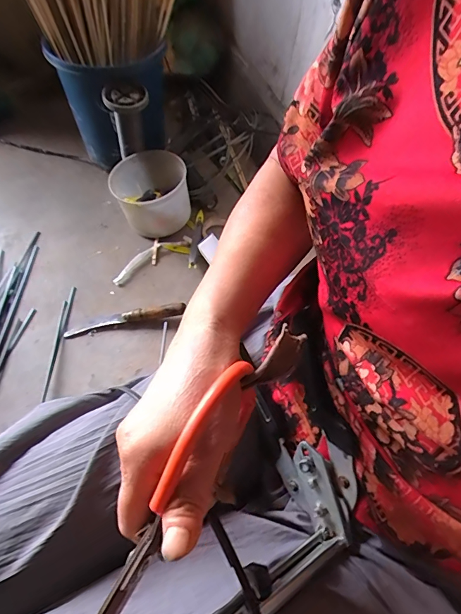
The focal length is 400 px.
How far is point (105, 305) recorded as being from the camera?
31.30 inches

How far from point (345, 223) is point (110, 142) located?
2.918 ft

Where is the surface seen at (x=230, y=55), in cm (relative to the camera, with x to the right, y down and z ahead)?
(-0.1, -71.7, 114.8)

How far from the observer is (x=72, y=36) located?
0.933 metres

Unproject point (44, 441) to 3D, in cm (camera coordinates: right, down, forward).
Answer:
(-15.0, 10.8, 32.6)

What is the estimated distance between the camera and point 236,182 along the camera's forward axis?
0.891 m

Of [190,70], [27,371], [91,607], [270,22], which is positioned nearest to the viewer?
[91,607]

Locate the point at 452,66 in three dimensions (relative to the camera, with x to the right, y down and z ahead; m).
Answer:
(0.104, -0.113, 0.190)

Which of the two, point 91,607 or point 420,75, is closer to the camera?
point 420,75

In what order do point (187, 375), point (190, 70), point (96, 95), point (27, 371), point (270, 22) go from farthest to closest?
point (190, 70), point (270, 22), point (96, 95), point (27, 371), point (187, 375)

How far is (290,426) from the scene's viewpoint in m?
0.340

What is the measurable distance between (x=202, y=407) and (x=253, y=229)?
155mm

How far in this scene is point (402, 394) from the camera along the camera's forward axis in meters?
0.234

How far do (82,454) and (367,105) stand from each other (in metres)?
0.301

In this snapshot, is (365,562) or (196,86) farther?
(196,86)

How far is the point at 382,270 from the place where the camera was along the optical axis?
0.209 meters

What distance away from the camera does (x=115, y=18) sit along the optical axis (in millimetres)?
931

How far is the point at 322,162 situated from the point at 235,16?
1.106m

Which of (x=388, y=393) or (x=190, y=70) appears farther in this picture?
(x=190, y=70)

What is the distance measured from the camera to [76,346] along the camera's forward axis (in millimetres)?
746

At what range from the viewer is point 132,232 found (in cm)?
90.4

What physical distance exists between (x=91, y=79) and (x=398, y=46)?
0.762 meters

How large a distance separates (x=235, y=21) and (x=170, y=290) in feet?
2.662
